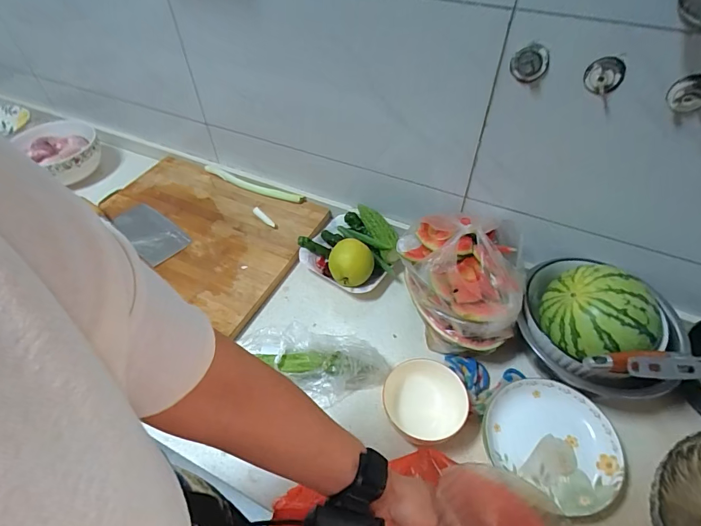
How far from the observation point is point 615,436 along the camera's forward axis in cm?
54.4

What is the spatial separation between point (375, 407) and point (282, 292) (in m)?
0.280

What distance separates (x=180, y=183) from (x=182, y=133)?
0.117m

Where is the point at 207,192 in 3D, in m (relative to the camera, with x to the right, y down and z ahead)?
(-0.330, -0.162, 0.917)

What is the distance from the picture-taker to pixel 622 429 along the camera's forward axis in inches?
22.87

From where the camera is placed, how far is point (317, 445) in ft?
1.218

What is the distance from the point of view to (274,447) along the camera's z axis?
0.353 meters

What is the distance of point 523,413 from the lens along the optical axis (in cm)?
58.1

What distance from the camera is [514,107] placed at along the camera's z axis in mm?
577

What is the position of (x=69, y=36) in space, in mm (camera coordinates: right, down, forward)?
(-633, -511, 897)

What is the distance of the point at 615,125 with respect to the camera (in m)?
0.551

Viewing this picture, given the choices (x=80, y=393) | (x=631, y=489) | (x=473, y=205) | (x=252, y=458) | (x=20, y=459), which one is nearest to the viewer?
(x=20, y=459)

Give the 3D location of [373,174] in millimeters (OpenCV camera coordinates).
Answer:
(47, -185, 832)

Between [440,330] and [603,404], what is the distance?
0.866 feet

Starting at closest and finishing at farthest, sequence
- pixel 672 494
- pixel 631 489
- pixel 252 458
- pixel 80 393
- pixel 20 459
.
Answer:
pixel 20 459 → pixel 80 393 → pixel 252 458 → pixel 672 494 → pixel 631 489

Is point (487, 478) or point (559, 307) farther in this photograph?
point (559, 307)

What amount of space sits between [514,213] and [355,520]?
1.762 feet

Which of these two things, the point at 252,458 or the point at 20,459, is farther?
the point at 252,458

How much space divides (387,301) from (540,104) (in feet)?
1.330

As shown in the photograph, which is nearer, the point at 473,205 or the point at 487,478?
the point at 487,478

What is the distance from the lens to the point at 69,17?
862 mm

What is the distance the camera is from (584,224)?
0.684 m

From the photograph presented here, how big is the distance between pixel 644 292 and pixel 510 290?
0.172m
